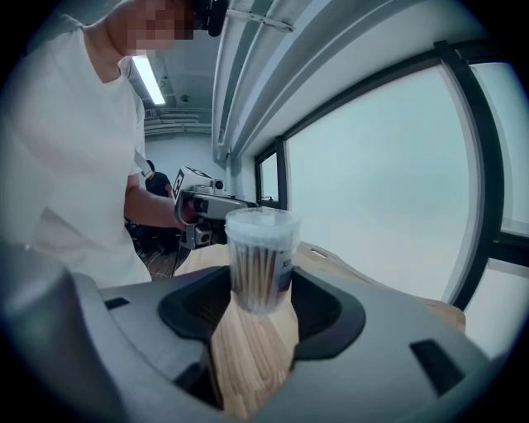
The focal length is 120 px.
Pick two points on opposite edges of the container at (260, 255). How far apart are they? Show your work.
Real size ≈ 4.3 cm
Edge pixels: (230, 260), (293, 260)
Apparent size = 293 − 230 = 63 px
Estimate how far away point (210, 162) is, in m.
2.775
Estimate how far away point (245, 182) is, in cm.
224.5
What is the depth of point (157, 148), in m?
2.139
